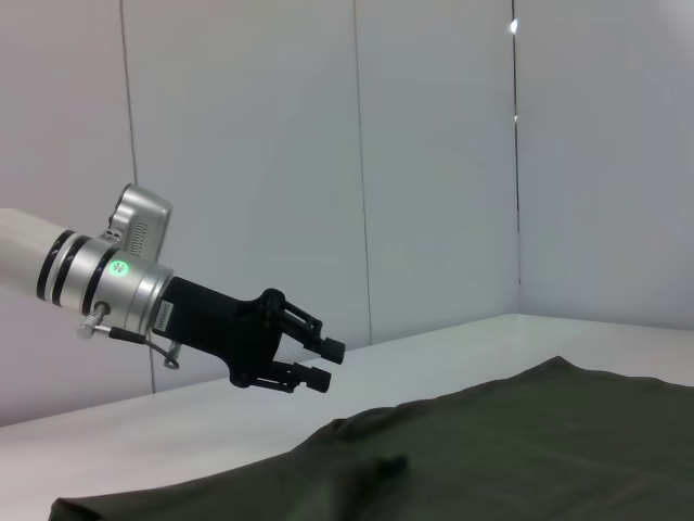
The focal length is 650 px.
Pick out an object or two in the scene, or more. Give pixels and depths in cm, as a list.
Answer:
- pale panelled wall (434,163): 120.7 cm
- fabric (521,435): 62.5 cm

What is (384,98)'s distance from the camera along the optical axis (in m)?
1.131

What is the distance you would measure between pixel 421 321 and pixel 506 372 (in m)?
0.348

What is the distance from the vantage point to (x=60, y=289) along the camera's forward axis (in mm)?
536

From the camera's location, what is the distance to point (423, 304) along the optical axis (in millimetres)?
1210

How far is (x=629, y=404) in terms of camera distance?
27.66 inches

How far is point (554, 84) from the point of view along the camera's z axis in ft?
4.073

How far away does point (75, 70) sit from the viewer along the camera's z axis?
2.743 ft

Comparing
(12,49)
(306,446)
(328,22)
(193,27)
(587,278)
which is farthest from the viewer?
(587,278)

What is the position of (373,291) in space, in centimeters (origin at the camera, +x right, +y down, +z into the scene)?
(3.5, 5.1, 114.0)

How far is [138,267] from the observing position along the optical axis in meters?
0.555

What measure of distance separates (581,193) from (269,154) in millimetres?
588

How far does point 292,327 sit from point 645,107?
0.808 meters

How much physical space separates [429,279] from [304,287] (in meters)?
0.275

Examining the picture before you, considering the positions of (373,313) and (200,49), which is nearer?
(200,49)

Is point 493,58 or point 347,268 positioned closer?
point 347,268

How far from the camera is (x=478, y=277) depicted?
1292 millimetres

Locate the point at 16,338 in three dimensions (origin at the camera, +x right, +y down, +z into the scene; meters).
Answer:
(-0.411, 0.093, 0.810)
